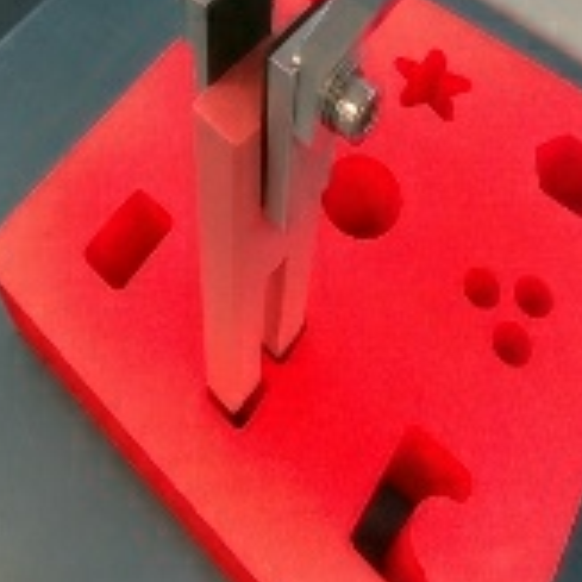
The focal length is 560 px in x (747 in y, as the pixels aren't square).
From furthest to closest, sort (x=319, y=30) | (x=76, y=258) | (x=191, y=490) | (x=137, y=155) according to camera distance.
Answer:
(x=137, y=155), (x=76, y=258), (x=191, y=490), (x=319, y=30)

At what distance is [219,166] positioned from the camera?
129 millimetres

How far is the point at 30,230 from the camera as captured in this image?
22.9 cm

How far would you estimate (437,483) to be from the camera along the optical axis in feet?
0.71

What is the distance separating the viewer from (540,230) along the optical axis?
0.797ft

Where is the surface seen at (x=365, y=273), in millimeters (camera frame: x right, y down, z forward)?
(30, -6, 230)

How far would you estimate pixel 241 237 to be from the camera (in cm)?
14.4

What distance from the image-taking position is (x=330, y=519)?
0.19 metres

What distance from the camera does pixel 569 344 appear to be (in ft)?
0.73

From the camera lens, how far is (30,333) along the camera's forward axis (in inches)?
9.30

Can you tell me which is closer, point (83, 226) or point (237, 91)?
point (237, 91)

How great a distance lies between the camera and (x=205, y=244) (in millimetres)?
153

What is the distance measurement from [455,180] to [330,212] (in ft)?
0.18

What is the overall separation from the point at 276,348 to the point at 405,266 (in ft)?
0.21

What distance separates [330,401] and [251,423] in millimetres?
29

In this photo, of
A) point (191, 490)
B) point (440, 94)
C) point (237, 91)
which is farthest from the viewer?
point (440, 94)

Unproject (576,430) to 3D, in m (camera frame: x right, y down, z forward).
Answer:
(0.101, 0.037, 0.208)

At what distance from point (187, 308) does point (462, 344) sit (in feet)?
0.35

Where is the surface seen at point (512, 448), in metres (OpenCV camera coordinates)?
(0.077, 0.041, 0.204)

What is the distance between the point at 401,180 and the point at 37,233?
159 mm

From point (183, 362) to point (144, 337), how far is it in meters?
0.02

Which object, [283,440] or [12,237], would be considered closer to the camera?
[283,440]
